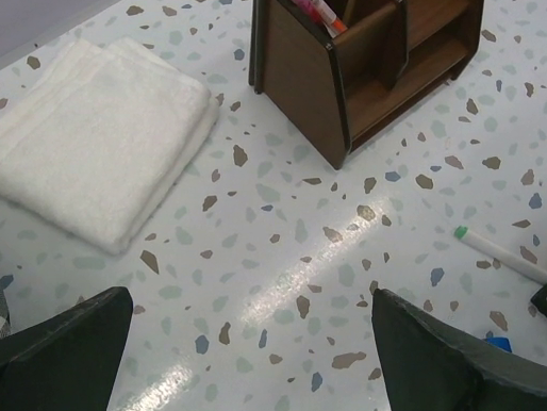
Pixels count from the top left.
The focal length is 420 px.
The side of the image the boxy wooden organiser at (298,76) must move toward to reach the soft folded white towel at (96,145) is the left.
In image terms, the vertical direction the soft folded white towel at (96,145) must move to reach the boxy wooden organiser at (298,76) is up.
